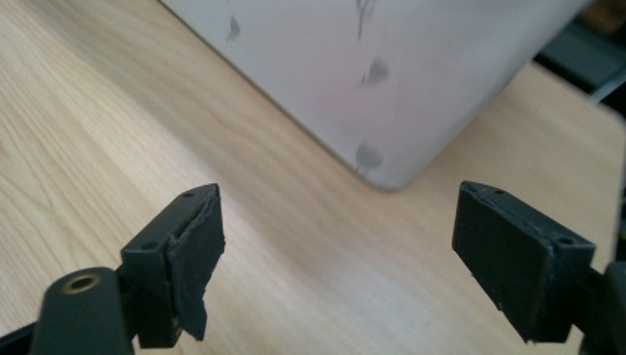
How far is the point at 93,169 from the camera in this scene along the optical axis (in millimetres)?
183

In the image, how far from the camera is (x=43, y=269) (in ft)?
0.493

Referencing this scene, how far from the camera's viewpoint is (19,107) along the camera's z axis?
19.2 cm

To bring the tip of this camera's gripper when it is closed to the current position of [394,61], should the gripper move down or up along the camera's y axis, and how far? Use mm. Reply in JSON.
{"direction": "up", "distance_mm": 65}

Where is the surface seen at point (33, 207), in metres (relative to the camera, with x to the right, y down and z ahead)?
(-0.144, 0.016, 0.164)

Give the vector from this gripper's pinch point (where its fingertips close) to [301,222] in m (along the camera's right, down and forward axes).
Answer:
(-0.015, 0.022, 0.087)

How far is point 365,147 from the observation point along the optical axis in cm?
20.7

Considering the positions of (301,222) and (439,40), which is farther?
(301,222)

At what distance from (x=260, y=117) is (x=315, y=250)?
10.6 centimetres

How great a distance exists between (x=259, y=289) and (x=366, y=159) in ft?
0.343

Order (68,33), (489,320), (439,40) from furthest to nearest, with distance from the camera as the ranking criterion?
(68,33)
(489,320)
(439,40)

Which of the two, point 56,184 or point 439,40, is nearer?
point 439,40

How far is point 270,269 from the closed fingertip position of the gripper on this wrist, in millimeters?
86

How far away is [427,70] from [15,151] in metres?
0.224

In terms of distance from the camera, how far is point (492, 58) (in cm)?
13.8

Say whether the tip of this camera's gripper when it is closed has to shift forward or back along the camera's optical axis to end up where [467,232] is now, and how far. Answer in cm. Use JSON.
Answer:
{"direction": "back", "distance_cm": 2.3}

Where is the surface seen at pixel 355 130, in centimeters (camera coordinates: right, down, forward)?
(2.7, -2.9, 20.5)

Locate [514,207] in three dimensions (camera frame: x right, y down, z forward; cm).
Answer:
(5.0, 0.8, 7.8)

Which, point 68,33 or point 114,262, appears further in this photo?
point 68,33

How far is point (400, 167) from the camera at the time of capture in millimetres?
204

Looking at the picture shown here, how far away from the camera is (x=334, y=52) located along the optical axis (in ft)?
0.596

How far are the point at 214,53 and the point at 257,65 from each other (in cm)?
5.3

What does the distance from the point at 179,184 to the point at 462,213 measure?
0.159 metres

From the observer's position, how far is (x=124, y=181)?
0.184 m

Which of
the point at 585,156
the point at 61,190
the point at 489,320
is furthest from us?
the point at 585,156

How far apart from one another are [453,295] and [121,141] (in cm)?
22.7

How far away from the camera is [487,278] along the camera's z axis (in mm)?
81
